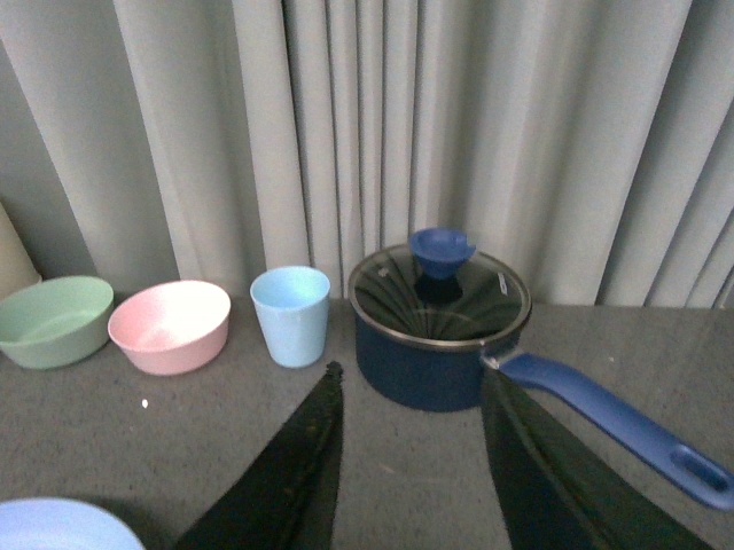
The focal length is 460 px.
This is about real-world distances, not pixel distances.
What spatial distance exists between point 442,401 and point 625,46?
1.182 feet

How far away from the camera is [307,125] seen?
1.484ft

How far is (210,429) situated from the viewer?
1.320ft

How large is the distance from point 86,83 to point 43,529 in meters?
0.410

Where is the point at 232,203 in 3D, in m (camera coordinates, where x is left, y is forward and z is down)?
(0.159, 0.536, -0.091)

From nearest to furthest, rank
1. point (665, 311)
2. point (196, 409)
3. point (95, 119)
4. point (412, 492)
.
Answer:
point (412, 492)
point (196, 409)
point (95, 119)
point (665, 311)

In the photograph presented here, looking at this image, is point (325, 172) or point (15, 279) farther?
point (15, 279)

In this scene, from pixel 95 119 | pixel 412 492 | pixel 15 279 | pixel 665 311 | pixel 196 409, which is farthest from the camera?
pixel 665 311

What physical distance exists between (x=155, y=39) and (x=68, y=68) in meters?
0.110

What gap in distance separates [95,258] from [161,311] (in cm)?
12.6

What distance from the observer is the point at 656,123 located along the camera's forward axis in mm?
456

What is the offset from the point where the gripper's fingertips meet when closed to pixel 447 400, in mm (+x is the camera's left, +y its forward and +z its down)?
(-63, 302, 83)

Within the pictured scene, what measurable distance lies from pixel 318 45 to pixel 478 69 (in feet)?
0.526

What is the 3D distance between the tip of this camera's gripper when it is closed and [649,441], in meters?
0.245

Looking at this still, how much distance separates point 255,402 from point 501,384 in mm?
376

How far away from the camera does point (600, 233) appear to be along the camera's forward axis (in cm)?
50.6

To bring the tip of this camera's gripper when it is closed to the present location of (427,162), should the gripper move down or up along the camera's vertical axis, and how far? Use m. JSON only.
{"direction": "up", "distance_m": 0.143}

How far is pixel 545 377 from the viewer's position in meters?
0.321

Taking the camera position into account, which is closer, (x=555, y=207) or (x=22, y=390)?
(x=22, y=390)

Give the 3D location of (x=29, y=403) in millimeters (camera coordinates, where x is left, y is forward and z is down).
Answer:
(319, 426, 116)

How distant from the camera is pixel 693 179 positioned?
1.514ft

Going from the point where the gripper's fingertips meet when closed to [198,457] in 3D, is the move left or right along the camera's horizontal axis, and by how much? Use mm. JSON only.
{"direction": "left", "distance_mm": 147}

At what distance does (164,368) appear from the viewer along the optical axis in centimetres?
44.8

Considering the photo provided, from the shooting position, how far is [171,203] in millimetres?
511

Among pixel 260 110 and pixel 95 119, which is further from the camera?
pixel 95 119

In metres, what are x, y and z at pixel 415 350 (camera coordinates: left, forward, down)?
(-0.039, 0.371, 0.056)

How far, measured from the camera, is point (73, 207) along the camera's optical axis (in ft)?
1.706
